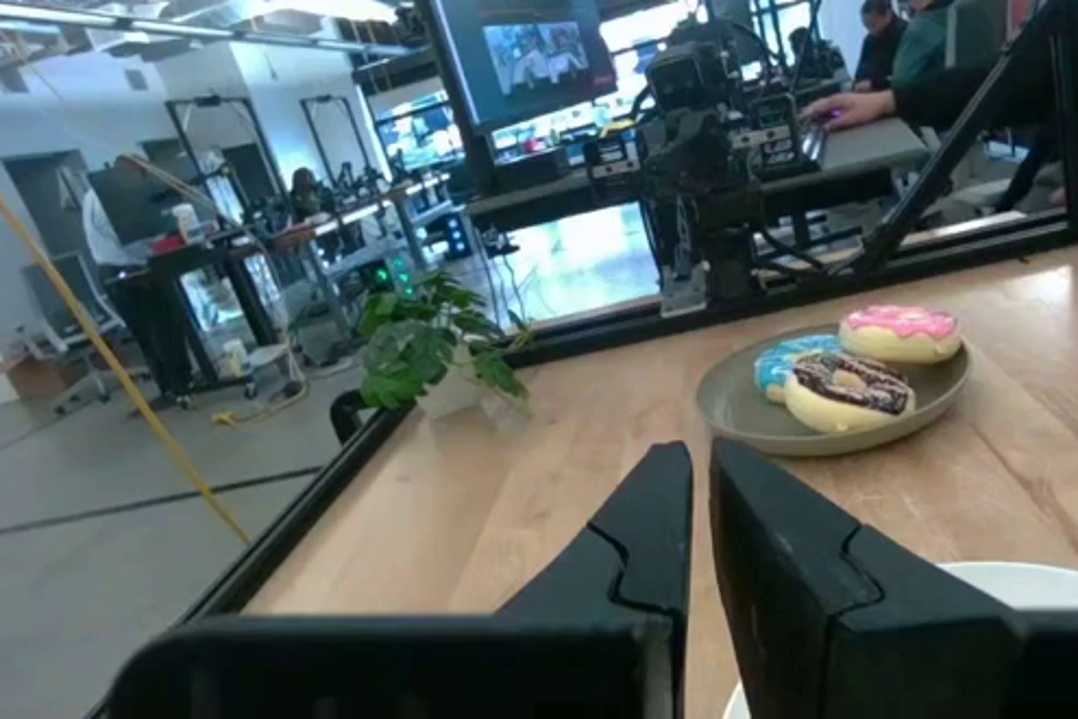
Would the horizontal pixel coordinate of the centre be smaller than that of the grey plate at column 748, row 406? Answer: yes
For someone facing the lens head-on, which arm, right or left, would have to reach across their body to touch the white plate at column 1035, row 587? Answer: right
